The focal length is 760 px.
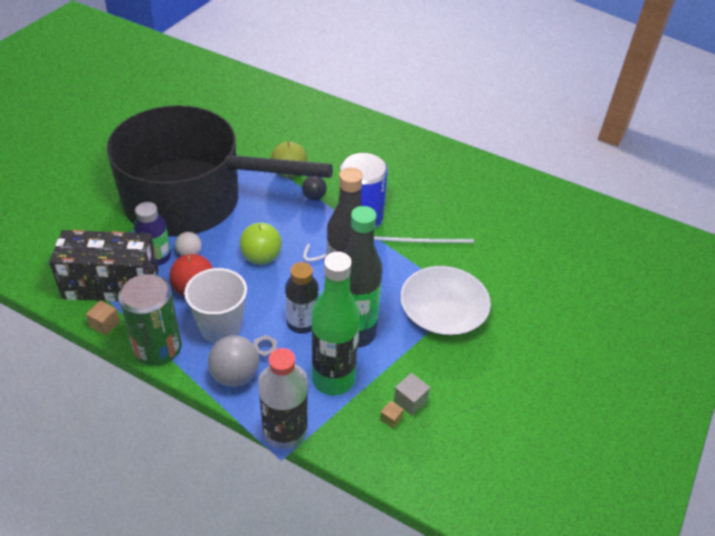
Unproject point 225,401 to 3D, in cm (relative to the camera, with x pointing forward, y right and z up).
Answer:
(101.0, -17.6, -17.8)

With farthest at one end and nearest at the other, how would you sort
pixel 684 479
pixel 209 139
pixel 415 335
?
pixel 209 139
pixel 415 335
pixel 684 479

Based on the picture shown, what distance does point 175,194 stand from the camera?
3.776 feet

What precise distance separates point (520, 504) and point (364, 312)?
31.2cm

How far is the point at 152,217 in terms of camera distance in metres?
1.11

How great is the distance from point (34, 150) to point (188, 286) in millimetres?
519

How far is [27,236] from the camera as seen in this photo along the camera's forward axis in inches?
47.40

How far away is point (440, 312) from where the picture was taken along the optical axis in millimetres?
1129

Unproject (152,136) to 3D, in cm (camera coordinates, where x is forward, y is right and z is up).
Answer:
(129.0, -34.8, 22.3)

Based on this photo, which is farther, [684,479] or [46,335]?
[46,335]

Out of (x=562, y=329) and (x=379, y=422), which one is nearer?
(x=379, y=422)

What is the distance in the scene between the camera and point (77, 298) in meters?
1.11

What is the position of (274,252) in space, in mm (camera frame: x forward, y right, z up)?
(1155, -127, 23)

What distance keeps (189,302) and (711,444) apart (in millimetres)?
1455

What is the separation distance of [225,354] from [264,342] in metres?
0.09

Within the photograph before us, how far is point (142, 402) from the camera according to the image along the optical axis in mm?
1893

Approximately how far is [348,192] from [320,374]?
0.24 m

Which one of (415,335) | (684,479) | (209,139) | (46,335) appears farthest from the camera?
(46,335)

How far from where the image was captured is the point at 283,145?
129.8 centimetres

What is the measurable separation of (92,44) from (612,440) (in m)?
1.28

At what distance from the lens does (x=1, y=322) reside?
6.710ft

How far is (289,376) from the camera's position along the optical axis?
88.1 centimetres

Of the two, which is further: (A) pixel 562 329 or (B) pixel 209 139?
(B) pixel 209 139
